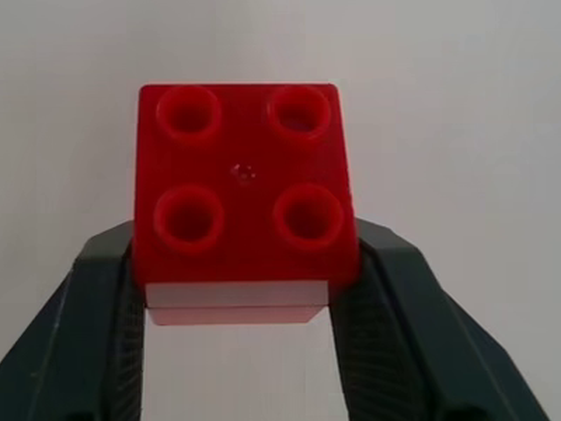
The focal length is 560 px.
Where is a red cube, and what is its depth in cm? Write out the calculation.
Position in the image: (241, 180)
Opposite edges: (136, 184), (348, 184)
Size in the image = 348 - 136 = 212 px
Real size ≈ 3.1 cm
Distance from the camera = focal length * real size / size in the image = 560 * 3.1 / 212 = 8.2 cm
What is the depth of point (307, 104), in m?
0.085
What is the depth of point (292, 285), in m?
0.077
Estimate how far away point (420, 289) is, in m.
0.068
